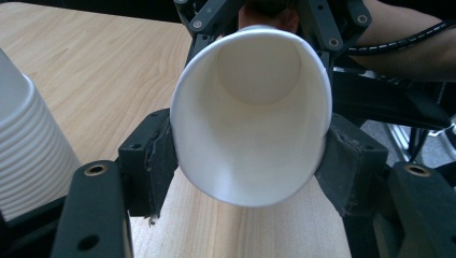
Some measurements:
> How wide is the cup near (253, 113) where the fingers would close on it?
Around 0.060 meters across.
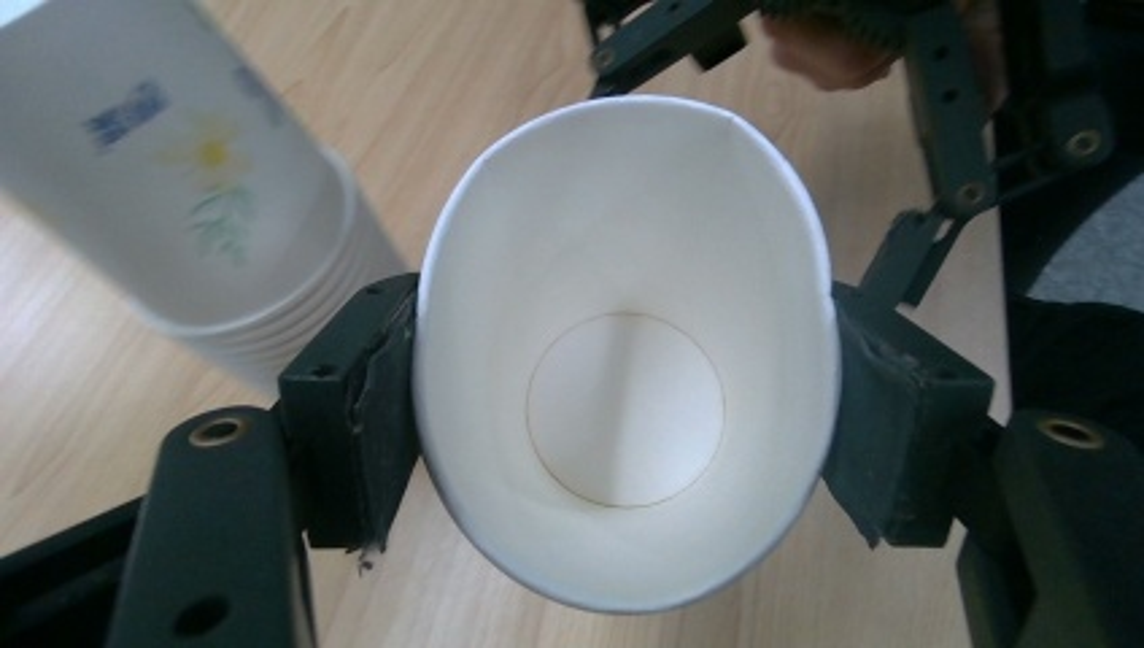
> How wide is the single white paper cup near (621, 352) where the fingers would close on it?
Around 0.066 meters across.
